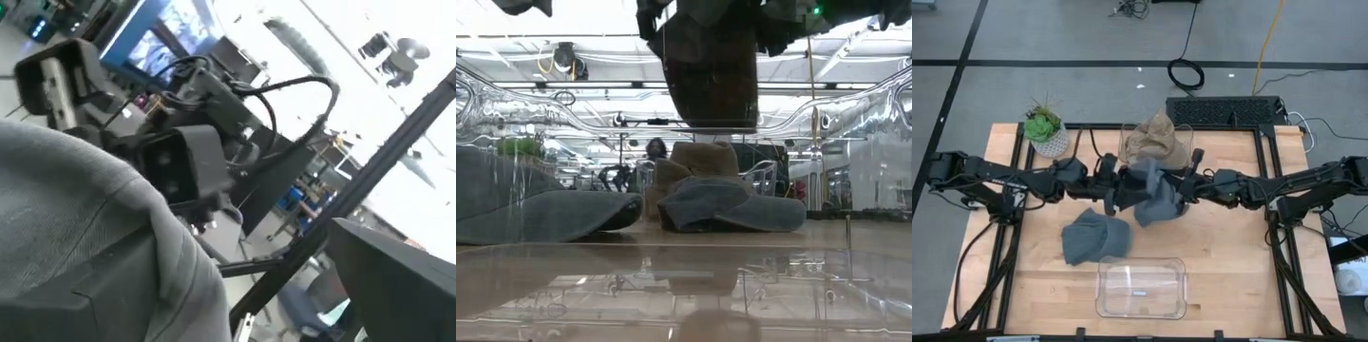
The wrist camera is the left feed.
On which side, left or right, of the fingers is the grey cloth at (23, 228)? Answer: Left.
